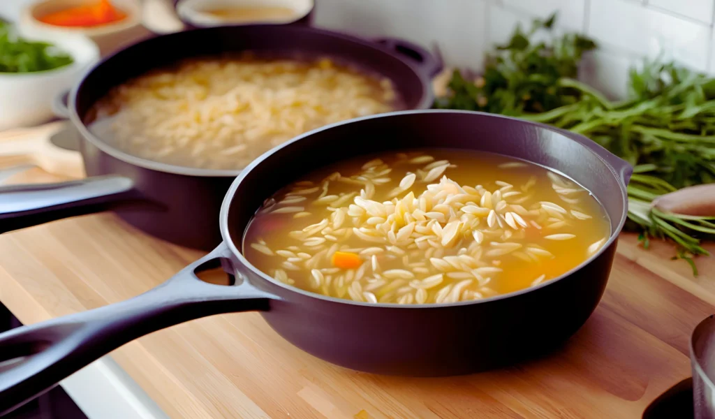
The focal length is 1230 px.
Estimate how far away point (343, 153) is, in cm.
88.6
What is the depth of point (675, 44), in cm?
98.7
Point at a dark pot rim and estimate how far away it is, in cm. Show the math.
Location: (413, 306)
Edge pixels: (218, 221), (625, 221)
Size in the image = 625 - 218 = 407 px
Physical size: about 25.0 cm
Depth = focal length * physical size / size in the image = 1230 * 25.0 / 407 = 75.6 cm
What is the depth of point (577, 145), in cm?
83.2
